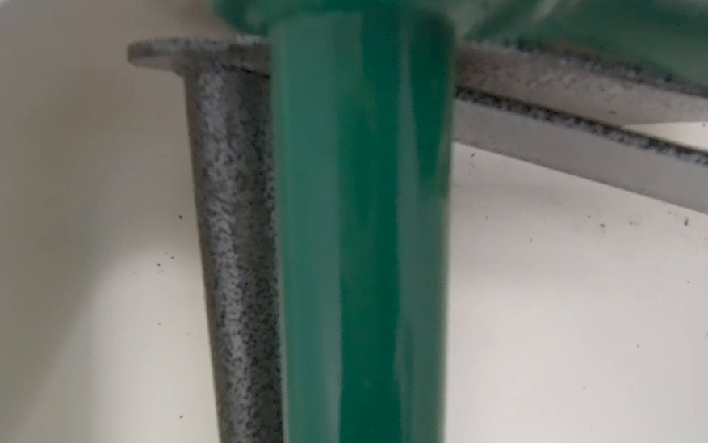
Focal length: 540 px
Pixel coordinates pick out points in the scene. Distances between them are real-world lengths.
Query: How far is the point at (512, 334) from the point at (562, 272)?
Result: Around 2.3 centimeters, point to point.
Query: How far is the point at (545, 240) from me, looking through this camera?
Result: It's roughly 16.3 centimeters from the lens.
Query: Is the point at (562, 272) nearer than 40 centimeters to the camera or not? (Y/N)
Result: Y
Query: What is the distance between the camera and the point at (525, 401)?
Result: 16.3 centimeters, roughly.
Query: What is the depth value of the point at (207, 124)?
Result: The depth is 9.6 centimeters.
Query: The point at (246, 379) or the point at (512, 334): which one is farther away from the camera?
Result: The point at (512, 334) lies farther out.
